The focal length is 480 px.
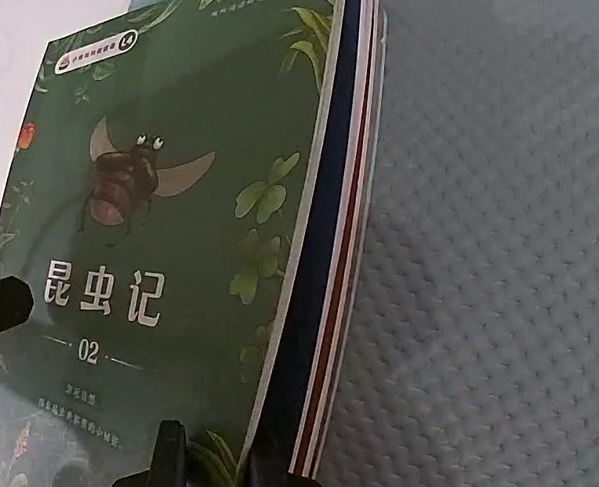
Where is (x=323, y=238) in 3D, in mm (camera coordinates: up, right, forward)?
(1, 6, 116)

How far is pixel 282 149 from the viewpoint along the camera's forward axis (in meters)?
0.119

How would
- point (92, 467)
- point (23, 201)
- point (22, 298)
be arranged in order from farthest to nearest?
point (23, 201)
point (22, 298)
point (92, 467)

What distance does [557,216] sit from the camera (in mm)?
120

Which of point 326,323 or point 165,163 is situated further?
point 165,163

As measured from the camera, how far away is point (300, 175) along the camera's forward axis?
0.115 meters

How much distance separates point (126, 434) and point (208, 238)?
60 mm

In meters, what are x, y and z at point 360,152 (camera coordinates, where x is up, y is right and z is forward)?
(0.023, 0.016, 0.122)

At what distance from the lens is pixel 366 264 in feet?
0.463

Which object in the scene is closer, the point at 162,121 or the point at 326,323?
the point at 326,323

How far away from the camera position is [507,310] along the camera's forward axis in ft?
0.395

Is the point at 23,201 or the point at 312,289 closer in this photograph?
the point at 312,289

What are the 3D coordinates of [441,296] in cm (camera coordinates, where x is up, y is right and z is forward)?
(-1.3, 4.0, 13.0)

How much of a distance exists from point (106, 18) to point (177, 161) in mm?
188

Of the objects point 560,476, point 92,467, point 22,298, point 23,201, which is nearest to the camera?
point 560,476

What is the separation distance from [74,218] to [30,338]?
1.88 inches

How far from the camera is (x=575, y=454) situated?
10.2 cm

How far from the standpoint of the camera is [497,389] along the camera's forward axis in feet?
0.382

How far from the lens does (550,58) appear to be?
129mm

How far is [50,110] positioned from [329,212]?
0.465ft

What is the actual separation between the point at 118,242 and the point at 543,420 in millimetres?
133

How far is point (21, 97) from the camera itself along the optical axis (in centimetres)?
29.5

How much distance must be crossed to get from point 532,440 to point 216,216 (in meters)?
0.102
